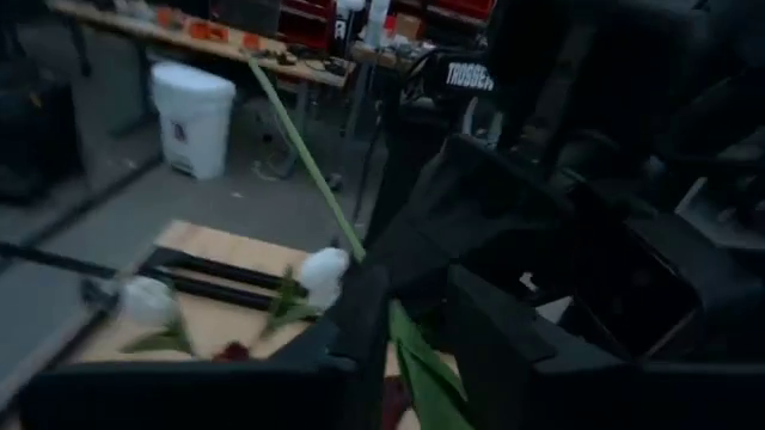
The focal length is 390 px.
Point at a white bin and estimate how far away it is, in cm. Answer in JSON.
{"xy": [193, 93], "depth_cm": 216.6}
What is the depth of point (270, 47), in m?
2.663
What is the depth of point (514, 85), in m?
0.154
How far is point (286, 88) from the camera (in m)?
3.798
